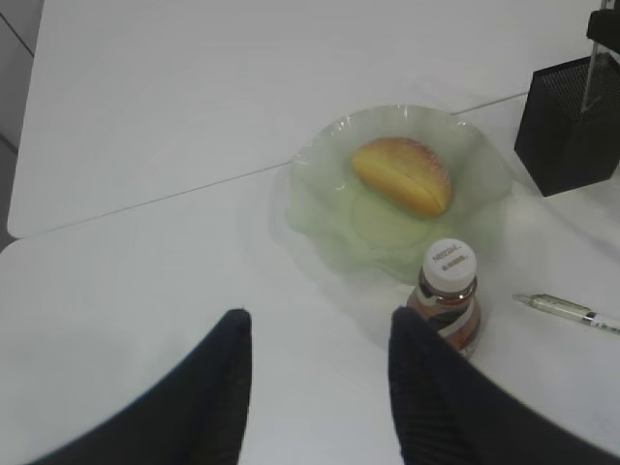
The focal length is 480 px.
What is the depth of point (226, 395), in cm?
9.0
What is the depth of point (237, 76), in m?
0.686
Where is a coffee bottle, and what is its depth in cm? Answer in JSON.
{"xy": [447, 292], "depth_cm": 30.3}
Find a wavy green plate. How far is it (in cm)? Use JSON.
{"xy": [320, 224], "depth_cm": 49.2}
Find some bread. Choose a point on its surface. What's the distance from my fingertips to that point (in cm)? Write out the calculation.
Where the fingertips would meet: at (320, 342), depth ≈ 12.0 cm
Bread: at (402, 174), depth ≈ 47.0 cm
Ahead = object depth − fingertip depth = 47.0 − 12.0 = 35.0 cm
Right of the fingertips ≈ 8.8 cm
Down from the fingertips ≈ -7.3 cm
Straight-line distance = √(ahead² + right² + down²) = √(35.0² + 8.8² + (-7.3)²) = 36.8 cm
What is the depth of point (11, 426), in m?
0.454
